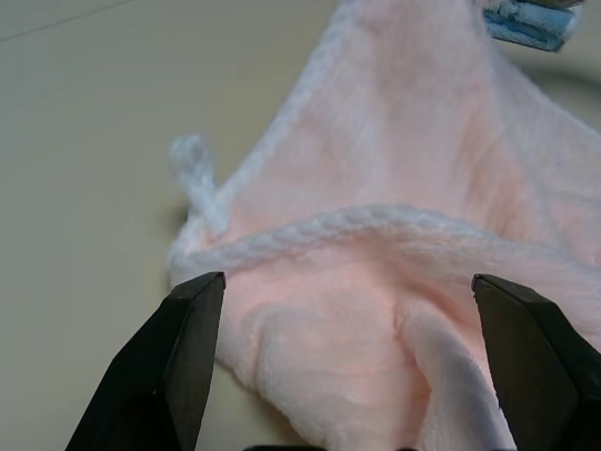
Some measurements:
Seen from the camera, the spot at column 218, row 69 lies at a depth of 33.3 centimeters.
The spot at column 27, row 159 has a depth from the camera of 24.5 centimeters.
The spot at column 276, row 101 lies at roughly 30.4 centimeters from the camera.
